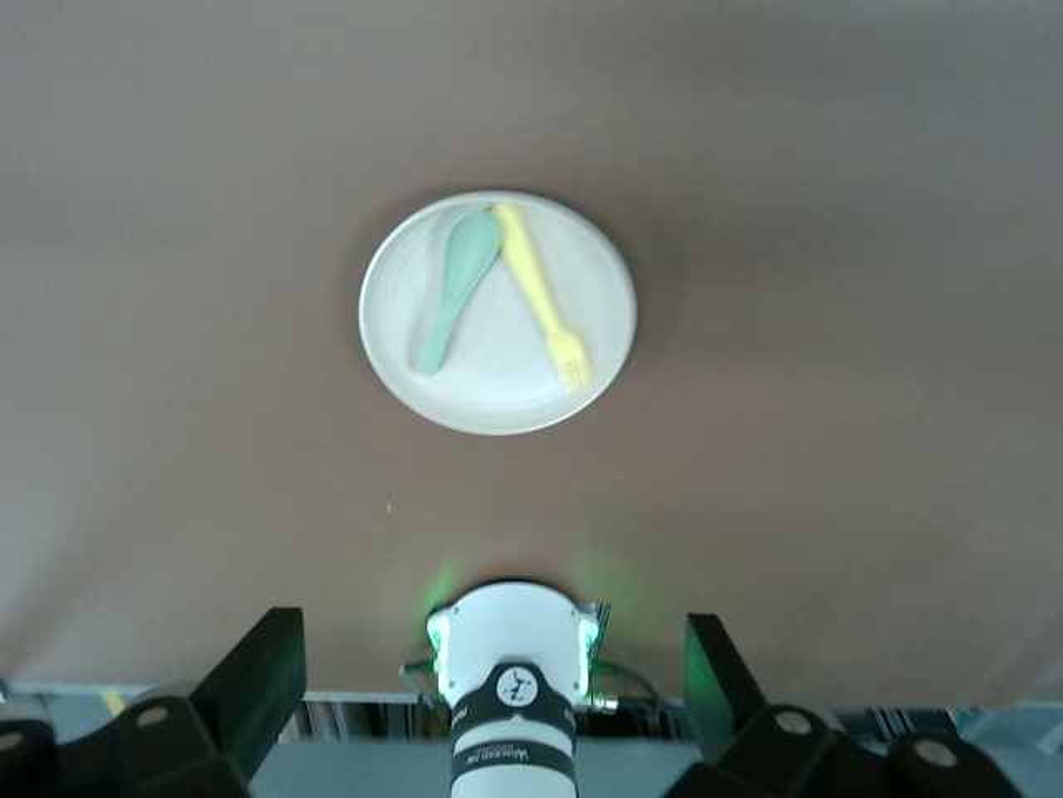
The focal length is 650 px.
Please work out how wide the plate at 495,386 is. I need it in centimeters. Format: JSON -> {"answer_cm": 20.1}
